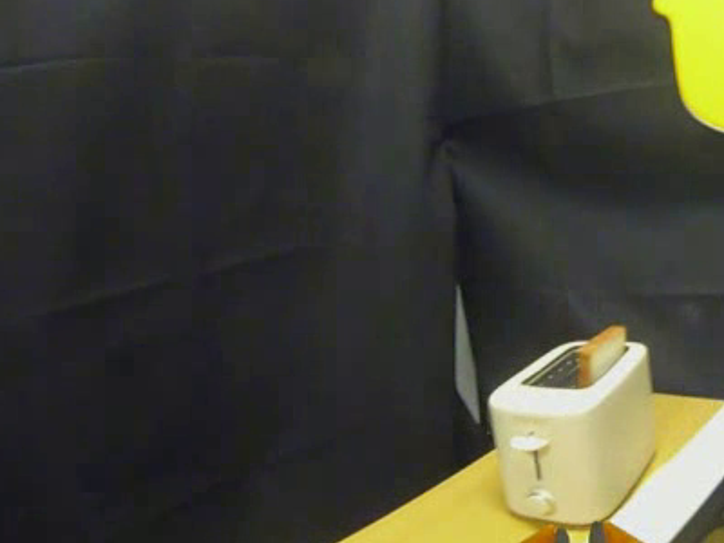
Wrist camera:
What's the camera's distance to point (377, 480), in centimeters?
I'd say 105.5 cm.

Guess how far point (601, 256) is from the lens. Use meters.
0.954 m, roughly.

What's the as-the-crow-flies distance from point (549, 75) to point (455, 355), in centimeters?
Just about 65.1 cm.

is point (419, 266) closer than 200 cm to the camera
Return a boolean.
True

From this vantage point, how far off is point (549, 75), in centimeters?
It's about 98.6 cm away.

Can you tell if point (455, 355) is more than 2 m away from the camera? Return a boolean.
False

